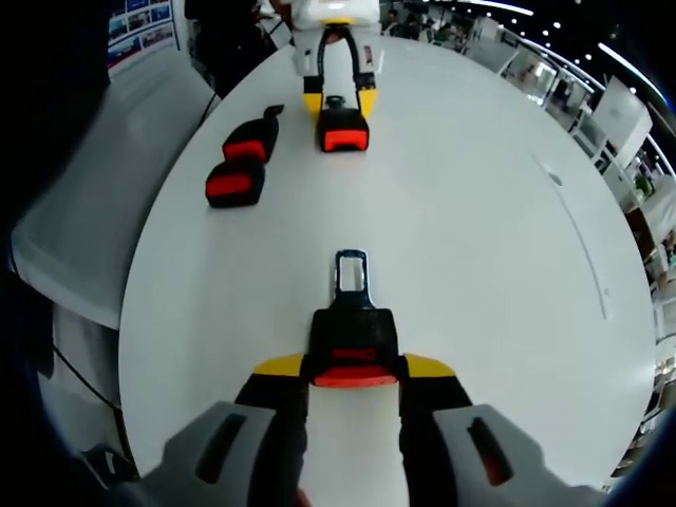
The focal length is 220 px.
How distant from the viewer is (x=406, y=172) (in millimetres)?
208

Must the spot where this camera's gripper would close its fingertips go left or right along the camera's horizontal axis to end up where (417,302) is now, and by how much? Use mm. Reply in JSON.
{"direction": "right", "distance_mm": 47}

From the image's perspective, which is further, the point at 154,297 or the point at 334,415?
the point at 154,297

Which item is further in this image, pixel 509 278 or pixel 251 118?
pixel 251 118

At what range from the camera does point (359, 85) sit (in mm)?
195

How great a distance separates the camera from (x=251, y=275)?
15.6 centimetres

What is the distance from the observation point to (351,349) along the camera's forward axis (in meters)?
0.115

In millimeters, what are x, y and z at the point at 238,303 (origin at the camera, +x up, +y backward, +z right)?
(-32, -145, -77)

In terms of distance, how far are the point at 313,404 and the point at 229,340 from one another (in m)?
0.071

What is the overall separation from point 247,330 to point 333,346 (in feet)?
0.210

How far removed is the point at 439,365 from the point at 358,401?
0.062m

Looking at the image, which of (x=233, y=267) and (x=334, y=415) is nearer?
(x=334, y=415)

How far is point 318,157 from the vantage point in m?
0.215

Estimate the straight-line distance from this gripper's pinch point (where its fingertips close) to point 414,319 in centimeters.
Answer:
5.2

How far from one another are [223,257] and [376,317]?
0.126 metres

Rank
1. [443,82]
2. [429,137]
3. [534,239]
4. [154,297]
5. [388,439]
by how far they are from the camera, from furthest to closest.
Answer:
[443,82]
[429,137]
[534,239]
[154,297]
[388,439]

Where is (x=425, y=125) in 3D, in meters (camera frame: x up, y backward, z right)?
(0.189, -0.261, 0.113)

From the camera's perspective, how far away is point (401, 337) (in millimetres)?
139

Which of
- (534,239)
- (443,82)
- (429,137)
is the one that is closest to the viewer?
(534,239)

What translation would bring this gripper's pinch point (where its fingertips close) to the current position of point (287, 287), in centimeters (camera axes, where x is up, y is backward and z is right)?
(4.1, -2.7, -4.4)

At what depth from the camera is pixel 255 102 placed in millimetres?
290

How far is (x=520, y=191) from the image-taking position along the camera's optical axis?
21.4 cm

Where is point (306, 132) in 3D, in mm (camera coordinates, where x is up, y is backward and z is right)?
(153, -238, -47)

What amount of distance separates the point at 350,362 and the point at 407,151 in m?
0.222

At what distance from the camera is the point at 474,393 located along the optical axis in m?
0.119

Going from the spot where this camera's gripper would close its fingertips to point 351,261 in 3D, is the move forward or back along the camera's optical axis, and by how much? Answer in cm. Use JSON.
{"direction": "forward", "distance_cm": 3.6}

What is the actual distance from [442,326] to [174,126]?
1.447ft
